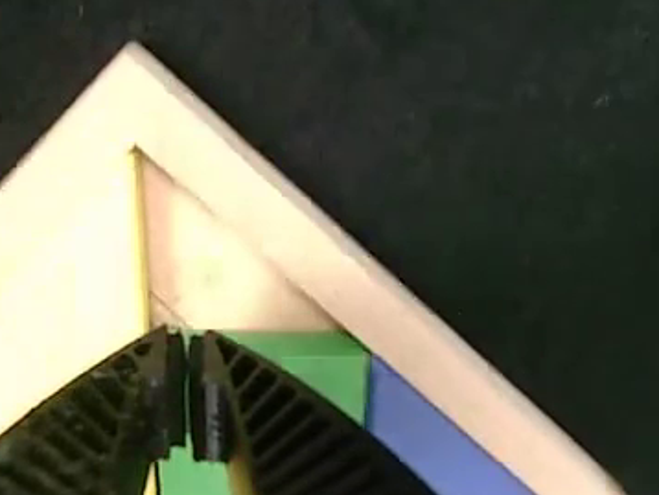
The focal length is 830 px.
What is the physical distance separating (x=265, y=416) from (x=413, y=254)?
0.140 ft

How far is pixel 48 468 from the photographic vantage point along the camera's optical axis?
0.319ft

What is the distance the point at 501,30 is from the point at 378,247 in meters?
0.039

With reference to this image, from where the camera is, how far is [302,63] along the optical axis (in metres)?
0.127

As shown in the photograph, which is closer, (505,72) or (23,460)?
(23,460)

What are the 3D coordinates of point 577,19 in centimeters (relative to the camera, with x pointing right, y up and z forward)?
(3.6, 3.4, 12.8)

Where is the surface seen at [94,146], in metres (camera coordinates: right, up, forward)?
(-0.035, 0.015, 0.122)

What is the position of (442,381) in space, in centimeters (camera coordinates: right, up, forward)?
(1.9, -2.3, 14.4)

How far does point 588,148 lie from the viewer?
13.7cm

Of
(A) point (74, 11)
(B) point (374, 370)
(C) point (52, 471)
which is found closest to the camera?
(C) point (52, 471)

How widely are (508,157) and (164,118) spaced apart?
5.5 centimetres

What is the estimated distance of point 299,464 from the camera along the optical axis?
101mm

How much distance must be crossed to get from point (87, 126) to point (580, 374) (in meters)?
0.095

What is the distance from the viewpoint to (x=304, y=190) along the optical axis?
0.135m

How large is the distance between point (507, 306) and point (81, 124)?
0.253 feet

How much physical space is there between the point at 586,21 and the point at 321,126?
42 millimetres

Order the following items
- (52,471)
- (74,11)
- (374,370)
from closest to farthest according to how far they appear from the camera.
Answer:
(52,471)
(74,11)
(374,370)

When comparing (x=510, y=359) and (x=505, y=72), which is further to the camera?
(x=510, y=359)

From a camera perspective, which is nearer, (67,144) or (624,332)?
(67,144)

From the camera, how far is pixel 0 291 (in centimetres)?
13.1

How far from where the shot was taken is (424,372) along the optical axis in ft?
0.469

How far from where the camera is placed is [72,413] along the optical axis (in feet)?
0.348

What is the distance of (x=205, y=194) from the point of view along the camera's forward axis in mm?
127
